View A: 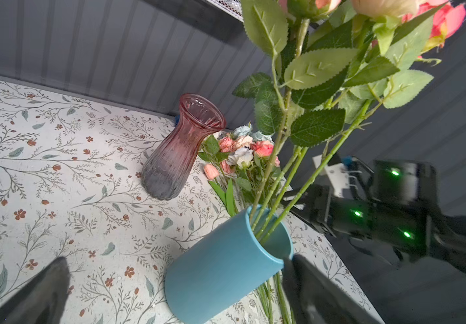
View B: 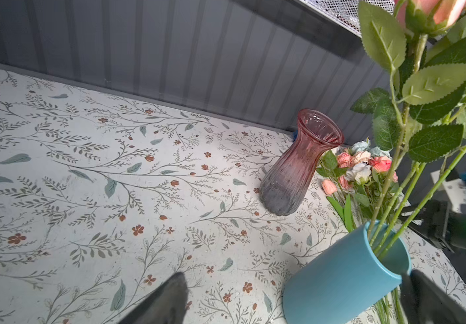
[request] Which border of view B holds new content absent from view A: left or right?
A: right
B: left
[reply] B
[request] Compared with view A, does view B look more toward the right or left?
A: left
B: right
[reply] A
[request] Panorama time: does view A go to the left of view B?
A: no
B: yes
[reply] A
